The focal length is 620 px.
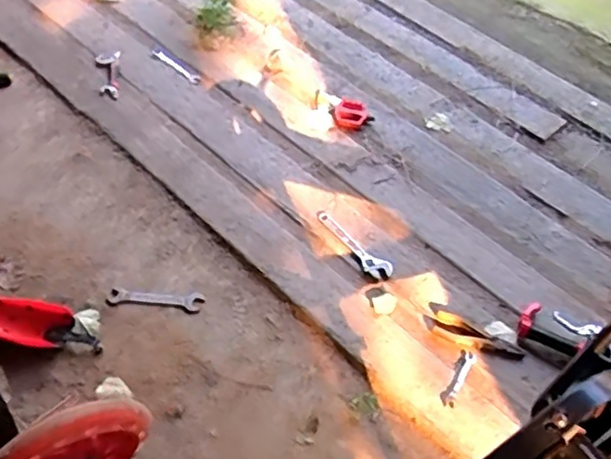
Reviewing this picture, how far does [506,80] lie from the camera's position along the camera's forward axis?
1.59m

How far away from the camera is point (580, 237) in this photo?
129.9 centimetres

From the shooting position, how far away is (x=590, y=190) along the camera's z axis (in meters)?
1.38

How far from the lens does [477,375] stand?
111.2 centimetres

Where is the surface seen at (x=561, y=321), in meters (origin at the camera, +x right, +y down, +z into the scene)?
(0.471, 0.170, 1.150)

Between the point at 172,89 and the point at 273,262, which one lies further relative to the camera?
the point at 172,89

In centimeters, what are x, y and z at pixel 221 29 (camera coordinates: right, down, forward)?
(-22.3, -53.2, 165.9)

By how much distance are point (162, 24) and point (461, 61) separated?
0.80 metres

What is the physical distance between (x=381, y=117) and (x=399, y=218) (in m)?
0.32

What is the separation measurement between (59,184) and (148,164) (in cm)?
19.3

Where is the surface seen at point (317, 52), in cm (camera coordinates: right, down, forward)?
(3.3, -47.2, 166.2)

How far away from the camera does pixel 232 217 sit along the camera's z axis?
130.4cm

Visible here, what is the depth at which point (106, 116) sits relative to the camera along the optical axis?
1.43 meters

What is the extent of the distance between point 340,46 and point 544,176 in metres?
0.63

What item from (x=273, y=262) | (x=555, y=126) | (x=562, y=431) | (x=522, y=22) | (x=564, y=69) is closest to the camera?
(x=562, y=431)

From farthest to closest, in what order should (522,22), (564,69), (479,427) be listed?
(522,22)
(564,69)
(479,427)

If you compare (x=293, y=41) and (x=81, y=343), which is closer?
(x=81, y=343)

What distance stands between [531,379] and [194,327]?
2.012 feet

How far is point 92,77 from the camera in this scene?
1537mm

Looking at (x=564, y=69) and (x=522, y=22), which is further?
(x=522, y=22)

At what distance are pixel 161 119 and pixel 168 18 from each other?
385 mm

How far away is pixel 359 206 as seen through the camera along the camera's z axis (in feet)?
4.34

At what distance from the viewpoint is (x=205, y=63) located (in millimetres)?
1596
